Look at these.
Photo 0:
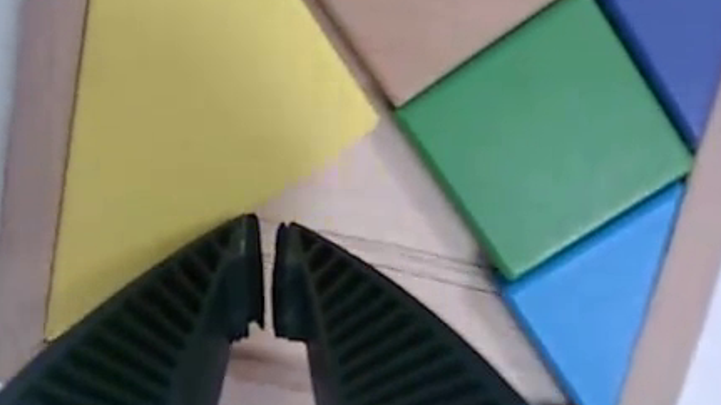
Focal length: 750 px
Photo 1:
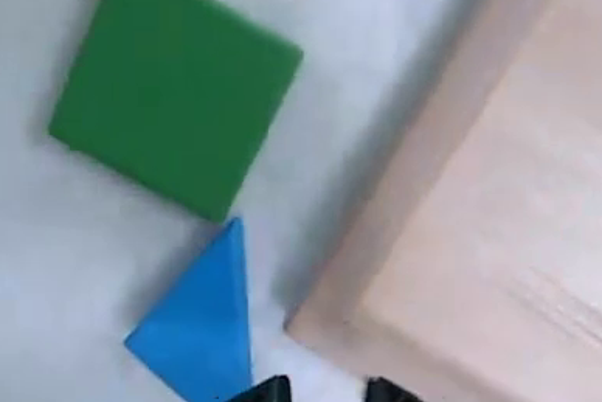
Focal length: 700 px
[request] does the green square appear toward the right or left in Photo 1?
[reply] Left
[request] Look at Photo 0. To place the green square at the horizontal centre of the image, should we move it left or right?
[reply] Left
